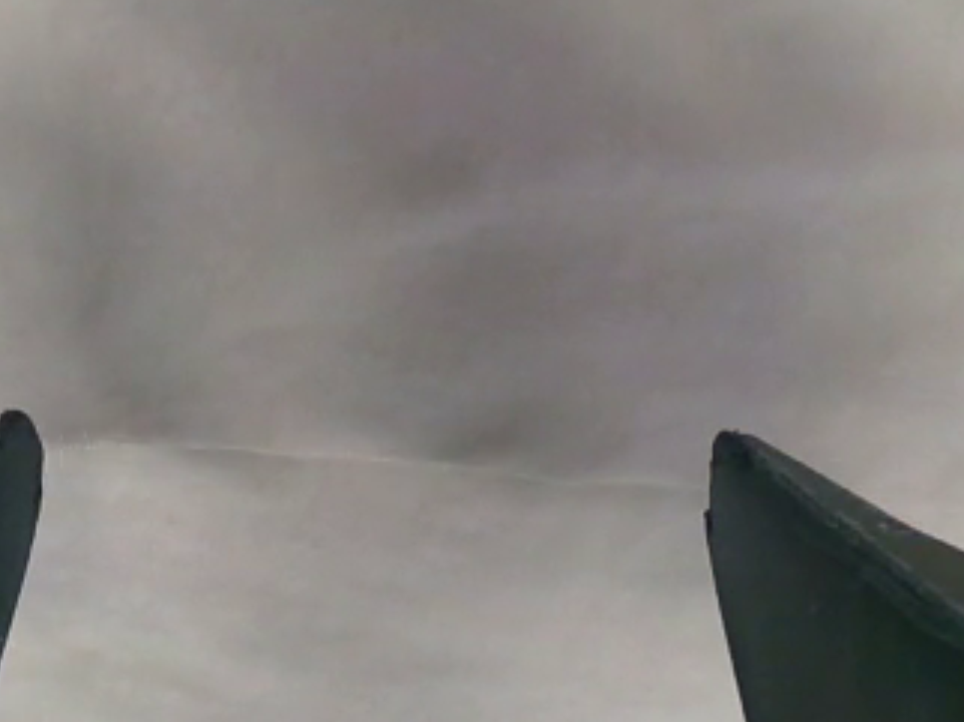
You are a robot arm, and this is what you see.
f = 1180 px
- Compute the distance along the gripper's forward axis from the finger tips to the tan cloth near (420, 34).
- 1.7 in
